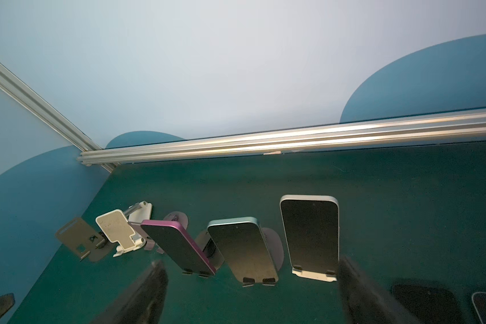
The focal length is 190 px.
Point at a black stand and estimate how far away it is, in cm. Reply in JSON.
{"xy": [78, 238], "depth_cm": 43.8}
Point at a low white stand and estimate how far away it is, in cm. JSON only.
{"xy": [314, 274], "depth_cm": 30.8}
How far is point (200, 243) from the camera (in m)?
0.412
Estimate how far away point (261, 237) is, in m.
0.246
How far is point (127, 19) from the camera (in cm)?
34.6
